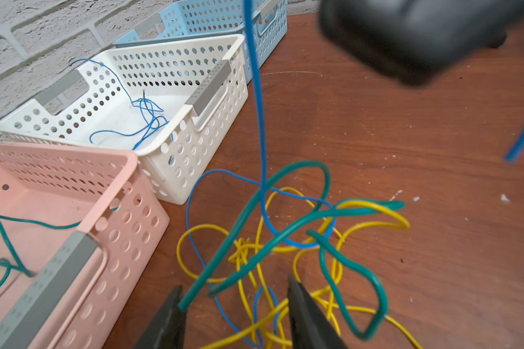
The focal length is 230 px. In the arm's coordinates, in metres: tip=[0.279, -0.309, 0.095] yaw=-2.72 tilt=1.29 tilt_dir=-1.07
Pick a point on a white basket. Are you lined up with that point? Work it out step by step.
White basket: pixel (200, 146)
Going straight down, the gripper lands at: (274, 335)
Gap right in the image ≈ -0.056 m
Gap up in the image ≈ 0.152 m
Image right, in the arm's axes = (cos(yaw), sin(yaw)) = (cos(-2.72), sin(-2.72)) = (-0.912, -0.409)
Image up, in the arm's axes = (-sin(yaw), cos(yaw)) = (0.409, -0.912)
Move = gap right × image right + gap up × image up = -0.056 × (-0.912, -0.409) + 0.152 × (0.409, -0.912) = (0.113, -0.116) m
Goal = tip + move = (0.279, -0.309) + (0.113, -0.116) = (0.392, -0.425) m
Length of the move = √(0.113² + (-0.116)²) = 0.162 m
Lined up (within 0.02 m)? 0.162 ≥ 0.02, so no
